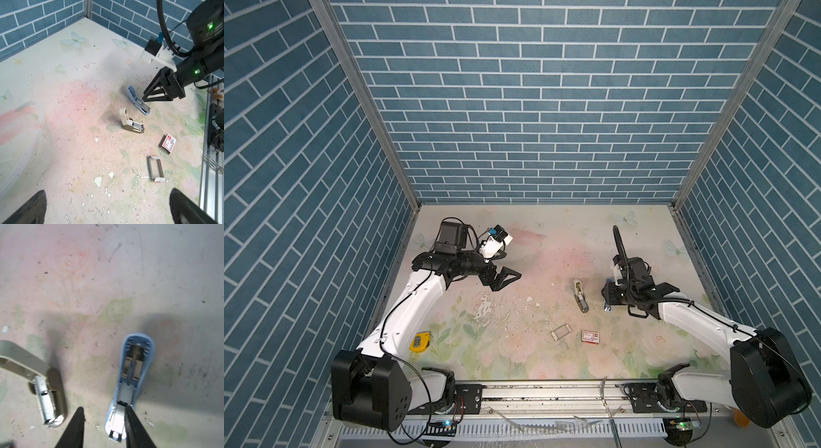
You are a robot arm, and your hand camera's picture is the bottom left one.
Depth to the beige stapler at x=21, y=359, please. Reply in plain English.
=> The camera's distance to the beige stapler at x=21, y=359 comes out to 111 mm.
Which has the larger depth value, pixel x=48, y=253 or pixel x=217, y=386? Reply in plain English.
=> Of pixel x=48, y=253 and pixel x=217, y=386, the one with the larger depth is pixel x=48, y=253.
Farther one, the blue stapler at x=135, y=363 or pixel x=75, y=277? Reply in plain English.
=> Comparing how far the blue stapler at x=135, y=363 and pixel x=75, y=277 are from the camera, the farther is pixel x=75, y=277.
